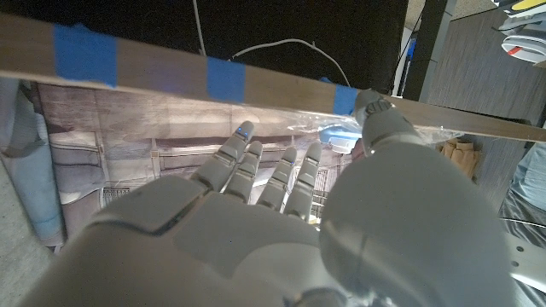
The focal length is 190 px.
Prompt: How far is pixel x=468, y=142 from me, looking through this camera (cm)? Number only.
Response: 159.0

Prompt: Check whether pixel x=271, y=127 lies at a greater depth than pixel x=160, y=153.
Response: Yes.

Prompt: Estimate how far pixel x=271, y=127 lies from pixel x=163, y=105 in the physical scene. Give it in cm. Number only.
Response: 45.4

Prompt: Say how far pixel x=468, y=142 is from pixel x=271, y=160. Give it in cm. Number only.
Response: 176.4

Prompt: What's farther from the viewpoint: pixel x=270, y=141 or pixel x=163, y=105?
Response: pixel x=270, y=141

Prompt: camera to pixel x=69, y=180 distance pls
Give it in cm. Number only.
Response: 67.5

